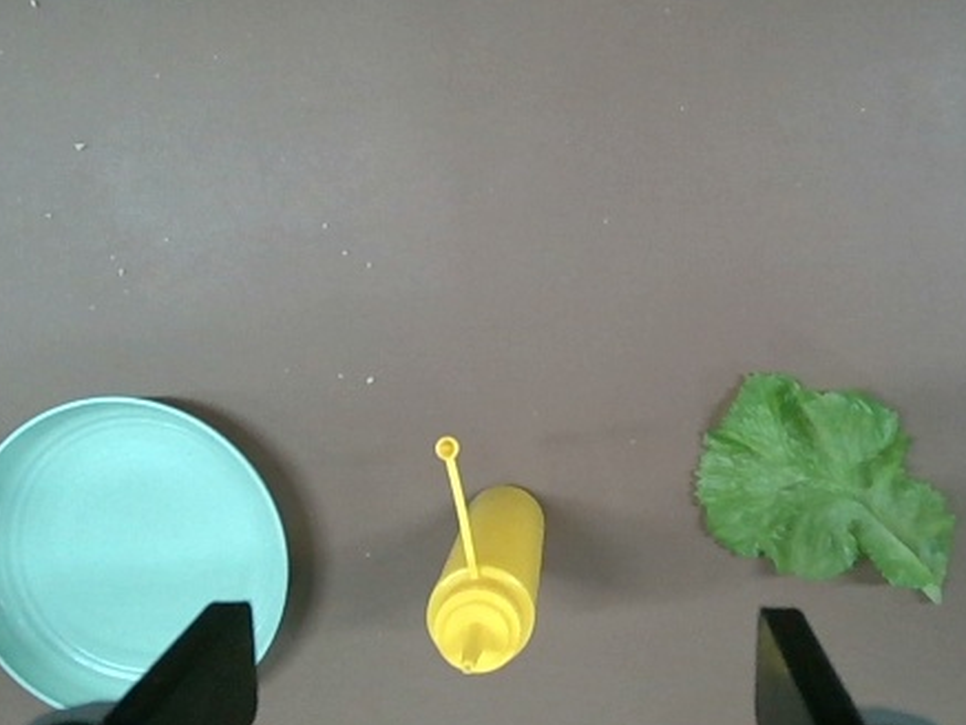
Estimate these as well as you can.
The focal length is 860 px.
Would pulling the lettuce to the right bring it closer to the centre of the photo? No.
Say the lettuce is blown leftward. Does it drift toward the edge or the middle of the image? The middle.
